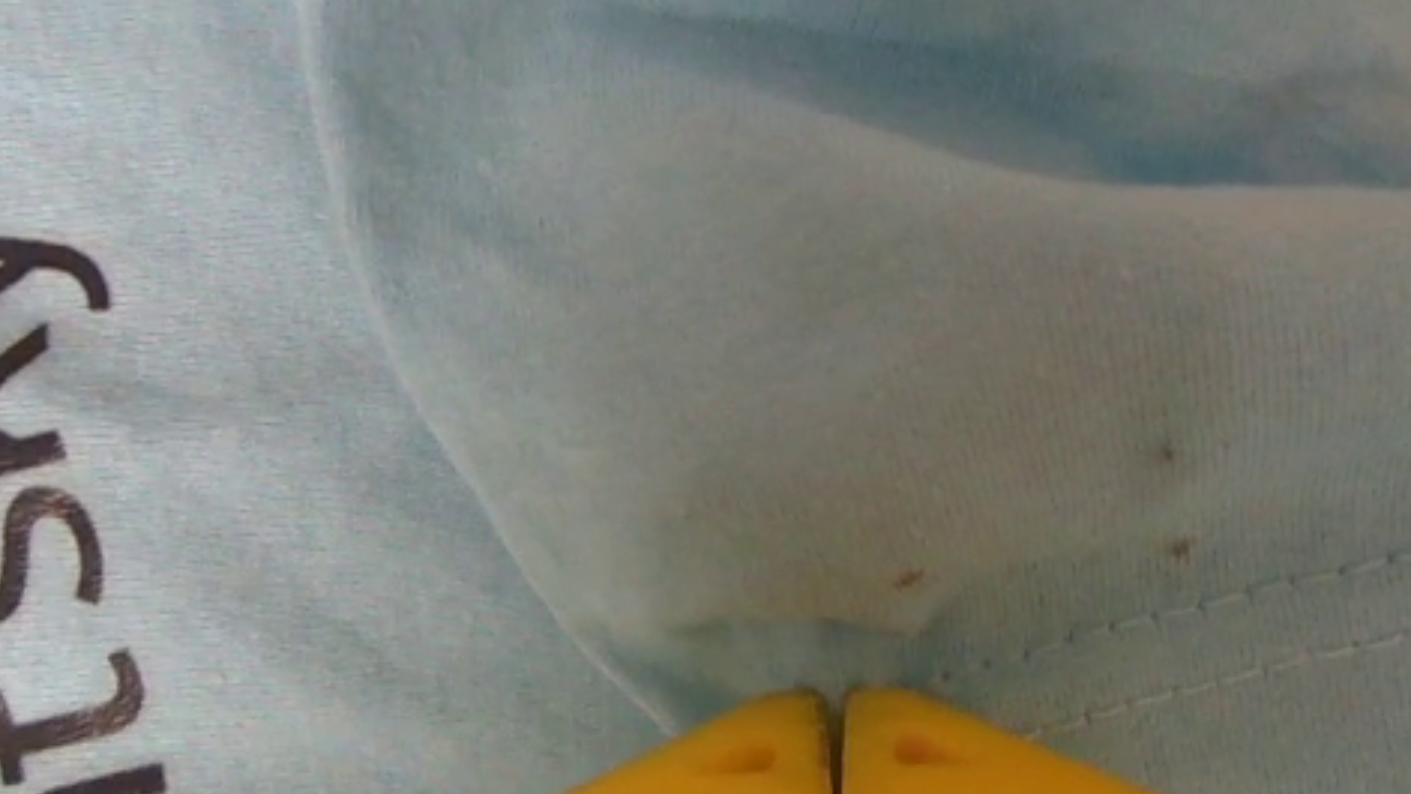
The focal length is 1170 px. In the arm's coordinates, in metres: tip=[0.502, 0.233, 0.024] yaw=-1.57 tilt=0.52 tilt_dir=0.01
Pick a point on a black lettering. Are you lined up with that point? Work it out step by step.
Black lettering: at (7, 741)
Going straight down, the gripper lands at: (832, 734)
Offset right in the image ≈ -0.066 m
Offset up in the image ≈ 0.002 m
Image right, in the arm's axes = (cos(yaw), sin(yaw)) = (cos(-1.57), sin(-1.57)) = (0.001, -1.000)
Image up, in the arm's axes = (-sin(yaw), cos(yaw)) = (1.000, 0.001)
Move = offset right × image right + offset up × image up = -0.066 × (0.001, -1.000) + 0.002 × (1.000, 0.001) = (0.002, 0.066) m
Goal = tip + move = (0.502, 0.233) + (0.002, 0.066) = (0.504, 0.299) m
Length of the move = √(0.002² + 0.066²) = 0.066 m
Lined up (within 0.02 m)? 0.066 ≥ 0.02, so no
